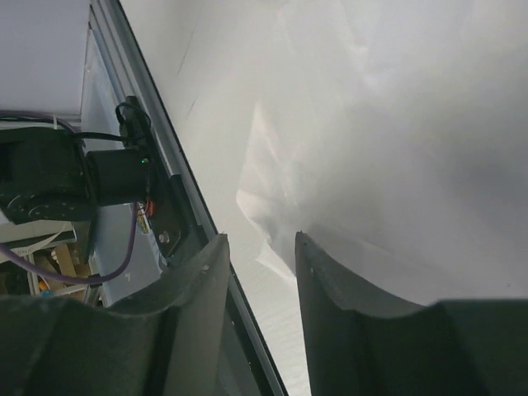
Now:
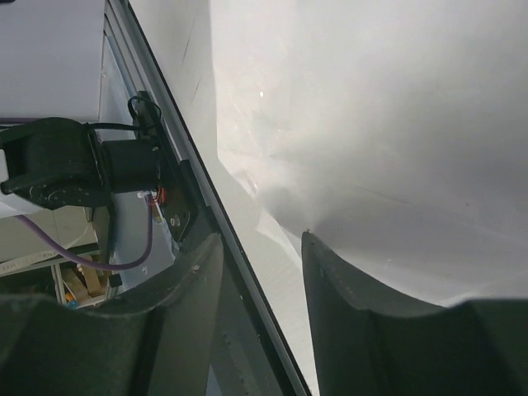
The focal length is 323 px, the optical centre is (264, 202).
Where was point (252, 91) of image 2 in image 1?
[254, 121]
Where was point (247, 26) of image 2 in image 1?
[252, 53]
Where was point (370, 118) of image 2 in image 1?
[383, 176]
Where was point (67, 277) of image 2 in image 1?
[40, 266]
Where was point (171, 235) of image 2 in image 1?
[158, 248]
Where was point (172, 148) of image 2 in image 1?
[162, 161]
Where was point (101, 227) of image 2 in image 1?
[81, 227]
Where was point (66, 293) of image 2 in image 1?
[39, 282]
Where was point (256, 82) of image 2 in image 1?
[259, 113]
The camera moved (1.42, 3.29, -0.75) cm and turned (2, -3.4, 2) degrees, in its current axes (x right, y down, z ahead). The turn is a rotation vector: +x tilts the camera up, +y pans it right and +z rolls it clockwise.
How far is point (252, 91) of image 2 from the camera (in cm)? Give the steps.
Same point in image 1: (254, 121)
Lens distortion: small
Corrected for the turn = (254, 121) rotated by (-2, 3.4, -2) degrees = (271, 133)
Disparity in y = 133 - 91 = 42 px
Pixels from centre = 133 - 202 = -69 px
Depth = (focal length * move down - pixels from centre * move ahead) / disparity = (323 * 3.29 - (-69) * (-0.75)) / 42 = (1062.67 - 51.75) / 42 = 1010.92 / 42 = 24.1 cm
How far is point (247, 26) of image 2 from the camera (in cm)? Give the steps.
Same point in image 1: (252, 53)
Lens distortion: small
Corrected for the turn = (252, 53) rotated by (-2, 3.4, -2) degrees = (266, 67)
Disparity in y = 67 - 26 = 41 px
Pixels from centre = 67 - 202 = -135 px
Depth = (focal length * move down - pixels from centre * move ahead) / disparity = (323 * 3.29 - (-135) * (-0.75)) / 41 = (1062.67 - 101.25) / 41 = 961.42 / 41 = 23.4 cm
